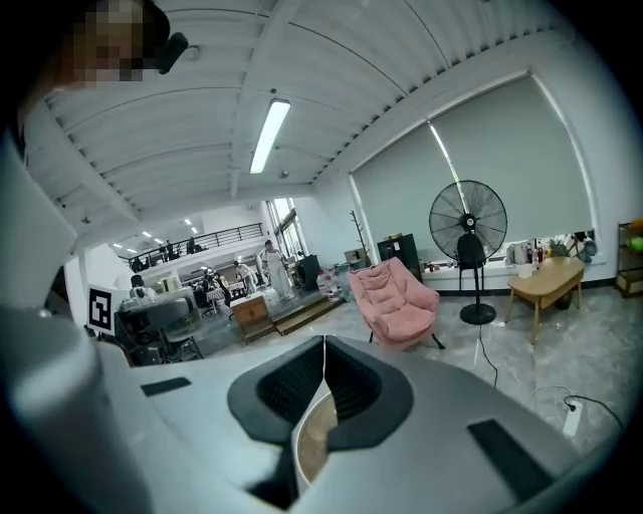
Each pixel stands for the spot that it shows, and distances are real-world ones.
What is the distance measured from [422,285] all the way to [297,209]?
435.2 centimetres

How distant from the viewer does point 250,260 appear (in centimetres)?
629.1

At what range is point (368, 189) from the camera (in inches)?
110.69

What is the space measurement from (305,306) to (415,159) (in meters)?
3.377

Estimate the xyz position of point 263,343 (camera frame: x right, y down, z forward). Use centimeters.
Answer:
(-102.0, 142.6, 227.7)

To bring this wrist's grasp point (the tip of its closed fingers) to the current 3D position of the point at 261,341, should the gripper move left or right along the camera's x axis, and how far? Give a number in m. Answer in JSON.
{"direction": "left", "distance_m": 1.086}

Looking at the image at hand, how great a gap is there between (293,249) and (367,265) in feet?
12.438

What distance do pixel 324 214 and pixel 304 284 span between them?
75.94 inches

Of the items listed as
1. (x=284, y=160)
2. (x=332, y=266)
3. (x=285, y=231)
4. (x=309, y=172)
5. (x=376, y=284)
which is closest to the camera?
(x=376, y=284)

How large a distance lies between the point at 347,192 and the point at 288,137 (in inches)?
62.72

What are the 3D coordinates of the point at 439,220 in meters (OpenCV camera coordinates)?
(1.172, -0.401, 1.295)

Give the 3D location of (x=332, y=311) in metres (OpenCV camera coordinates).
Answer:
(0.159, 1.024, 2.889)

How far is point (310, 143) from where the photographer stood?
2167 mm

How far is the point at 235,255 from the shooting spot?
6465 millimetres

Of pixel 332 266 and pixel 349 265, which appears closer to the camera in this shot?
pixel 349 265

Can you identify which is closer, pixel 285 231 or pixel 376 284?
pixel 376 284

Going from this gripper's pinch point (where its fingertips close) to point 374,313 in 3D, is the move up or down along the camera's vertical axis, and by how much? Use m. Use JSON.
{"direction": "down", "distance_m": 0.369}

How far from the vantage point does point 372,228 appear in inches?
118.51

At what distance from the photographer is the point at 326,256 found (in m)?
4.222

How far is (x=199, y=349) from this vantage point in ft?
6.926

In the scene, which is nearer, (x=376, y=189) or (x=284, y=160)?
(x=284, y=160)

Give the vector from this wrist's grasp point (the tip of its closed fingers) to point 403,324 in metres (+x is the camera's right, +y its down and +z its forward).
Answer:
(0.662, 0.485, 1.007)

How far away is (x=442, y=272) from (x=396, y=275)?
106.5cm

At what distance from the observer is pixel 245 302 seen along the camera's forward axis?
2.436 m

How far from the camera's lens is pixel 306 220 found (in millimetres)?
4545

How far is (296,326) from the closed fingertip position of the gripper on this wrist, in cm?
275.0

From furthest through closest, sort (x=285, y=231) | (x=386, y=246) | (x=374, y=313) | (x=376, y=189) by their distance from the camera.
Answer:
1. (x=285, y=231)
2. (x=376, y=189)
3. (x=386, y=246)
4. (x=374, y=313)
